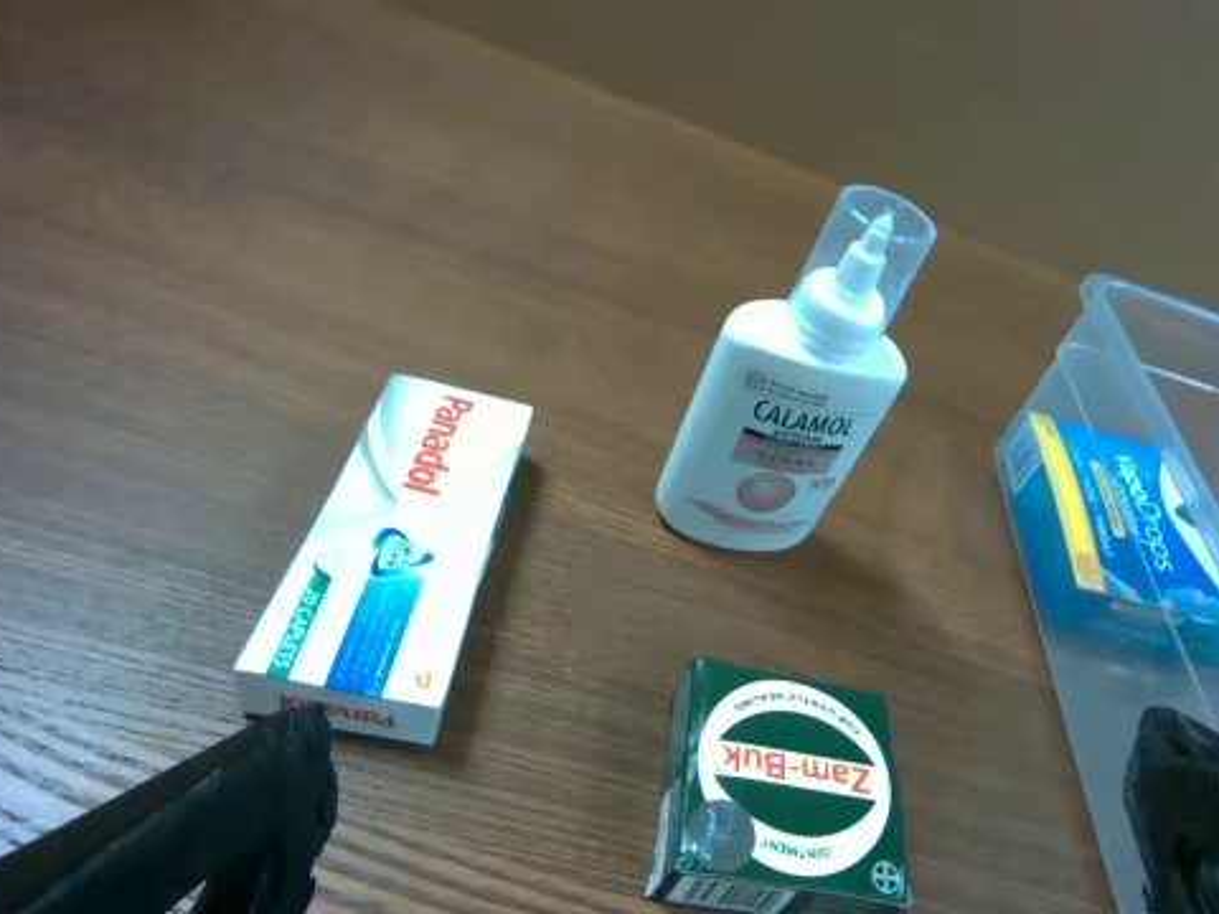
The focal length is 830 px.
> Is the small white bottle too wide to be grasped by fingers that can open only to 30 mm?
yes
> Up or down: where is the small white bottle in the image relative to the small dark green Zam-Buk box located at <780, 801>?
up
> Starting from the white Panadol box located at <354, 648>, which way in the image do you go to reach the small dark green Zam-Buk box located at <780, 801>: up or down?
down
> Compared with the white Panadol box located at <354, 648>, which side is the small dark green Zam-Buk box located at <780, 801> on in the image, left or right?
right
